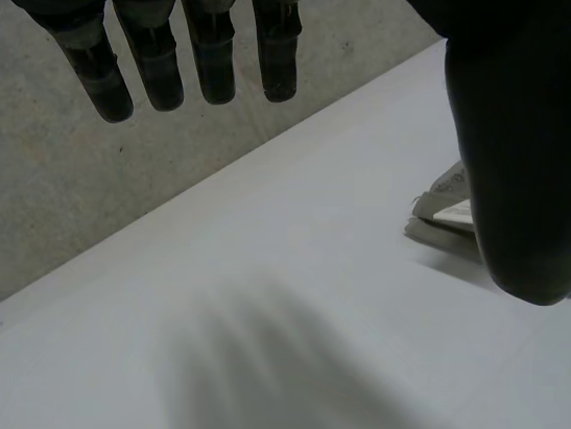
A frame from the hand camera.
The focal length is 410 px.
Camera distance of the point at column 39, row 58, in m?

Looks like 0.529 metres.

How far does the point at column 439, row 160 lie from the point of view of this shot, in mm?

Roughly 375 millimetres.

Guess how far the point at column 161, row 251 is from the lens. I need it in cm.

Somewhere near 46.3 centimetres.

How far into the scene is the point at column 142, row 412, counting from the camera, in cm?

It's about 25.1 centimetres away.

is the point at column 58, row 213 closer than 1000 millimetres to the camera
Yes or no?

Yes

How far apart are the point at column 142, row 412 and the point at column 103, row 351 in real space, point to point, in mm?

Straight line: 101 millimetres.

